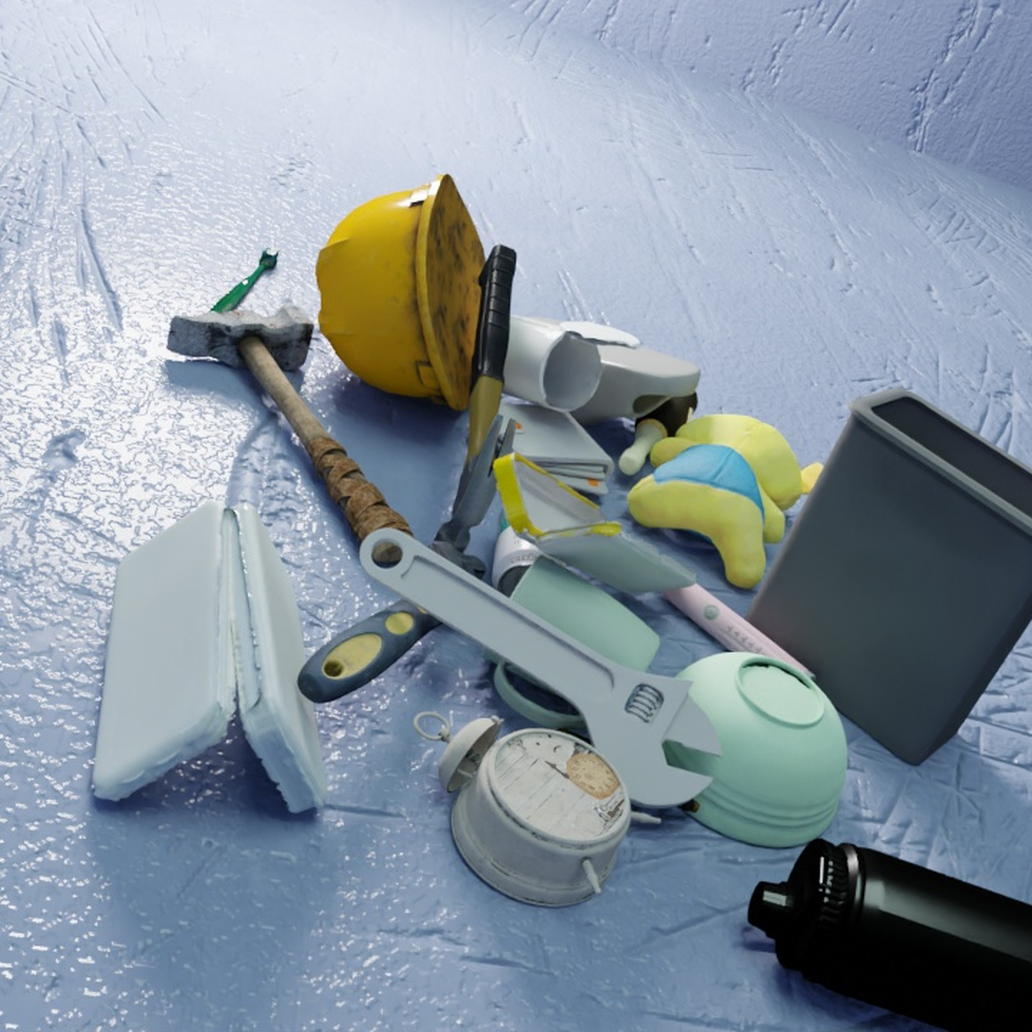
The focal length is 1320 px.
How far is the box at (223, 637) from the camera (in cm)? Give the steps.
Opposite edges: (248, 504), (98, 797)
Physical span ≈ 19.6 cm
Span in pixels = √((248 - 98)² + (797 - 504)²) = 329 px
Distance = focal length · physical span / span in pixels = 1320 · 19.6 / 329 = 78.6 cm
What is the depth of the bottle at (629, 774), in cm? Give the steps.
Opposite edges: (547, 759), (696, 795)
Physical span ≈ 10.0 cm
Span in pixels = √((696 - 547)² + (795 - 759)²) = 153 px
Distance = focal length · physical span / span in pixels = 1320 · 10.0 / 153 = 86.3 cm
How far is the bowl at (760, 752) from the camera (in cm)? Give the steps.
Opposite edges: (757, 654), (757, 846)
Physical span ≈ 13.3 cm
Span in pixels = 846 - 654 = 192 px
Distance = focal length · physical span / span in pixels = 1320 · 13.3 / 192 = 91.4 cm
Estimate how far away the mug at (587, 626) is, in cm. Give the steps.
Opposite edges: (525, 567), (644, 669)
Physical span ≈ 10.7 cm
Span in pixels = √((644 - 525)² + (669 - 567)²) = 157 px
Distance = focal length · physical span / span in pixels = 1320 · 10.7 / 157 = 90.0 cm
